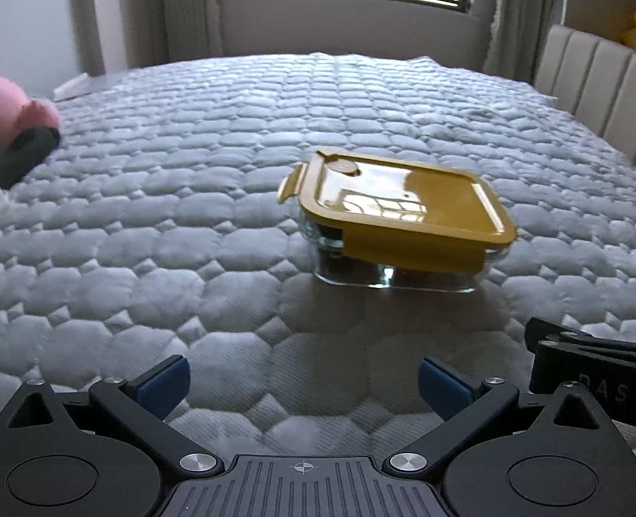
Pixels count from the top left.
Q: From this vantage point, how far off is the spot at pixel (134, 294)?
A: 302 millimeters.
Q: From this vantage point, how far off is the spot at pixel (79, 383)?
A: 228 millimeters.
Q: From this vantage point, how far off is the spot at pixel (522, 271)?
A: 343 millimeters.
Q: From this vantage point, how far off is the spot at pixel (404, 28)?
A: 1771 millimeters.
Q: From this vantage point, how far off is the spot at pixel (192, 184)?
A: 451 millimeters.
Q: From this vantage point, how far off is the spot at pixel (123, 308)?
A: 289 millimeters.
